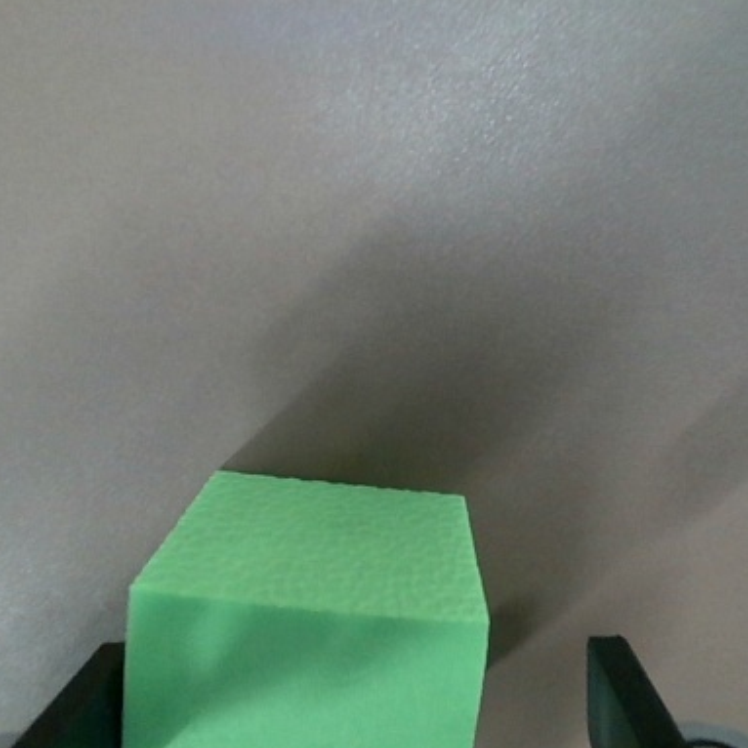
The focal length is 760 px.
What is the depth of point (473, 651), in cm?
12.7
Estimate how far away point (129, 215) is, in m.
0.170
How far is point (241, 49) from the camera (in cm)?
16.3
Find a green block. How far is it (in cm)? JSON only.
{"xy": [305, 643], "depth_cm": 12.7}
